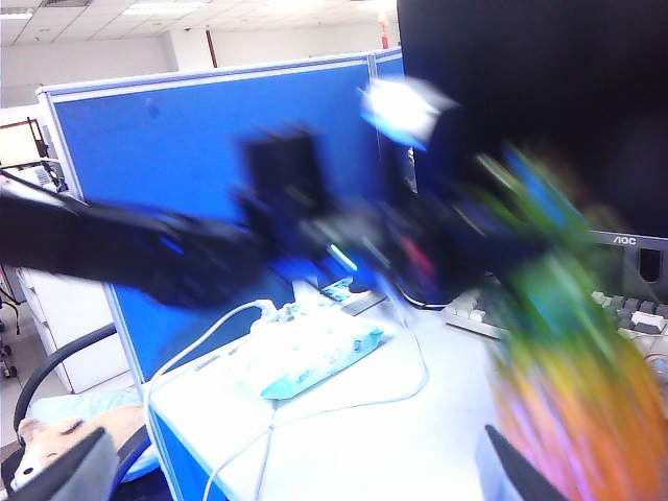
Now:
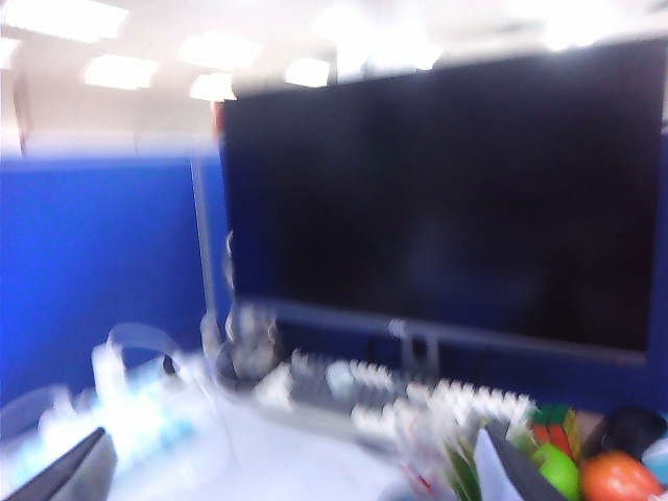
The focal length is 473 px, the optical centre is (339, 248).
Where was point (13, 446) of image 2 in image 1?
[232, 349]
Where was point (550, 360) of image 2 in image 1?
out of view
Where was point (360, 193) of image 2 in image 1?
[578, 76]
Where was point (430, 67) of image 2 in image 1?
out of view
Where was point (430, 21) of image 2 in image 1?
out of view
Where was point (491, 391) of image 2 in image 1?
out of view
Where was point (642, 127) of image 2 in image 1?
out of view
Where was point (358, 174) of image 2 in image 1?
[575, 51]
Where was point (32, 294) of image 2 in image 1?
[236, 216]
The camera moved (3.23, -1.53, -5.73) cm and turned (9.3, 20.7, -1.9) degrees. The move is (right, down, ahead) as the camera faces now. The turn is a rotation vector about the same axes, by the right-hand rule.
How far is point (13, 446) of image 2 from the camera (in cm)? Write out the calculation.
In image 1: (232, 349)
Lens distortion: small
Without the rotation = (232, 349) rotated by (-9.3, -20.7, 1.9) degrees = (7, 452)
Parallax in x = 7 - 13 = -6 px, too small to triangulate
Depth by eye ≈ 74.9 cm
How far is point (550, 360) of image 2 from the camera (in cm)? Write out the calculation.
In image 1: out of view, so can't triangulate
Depth by eye ≈ 72.5 cm
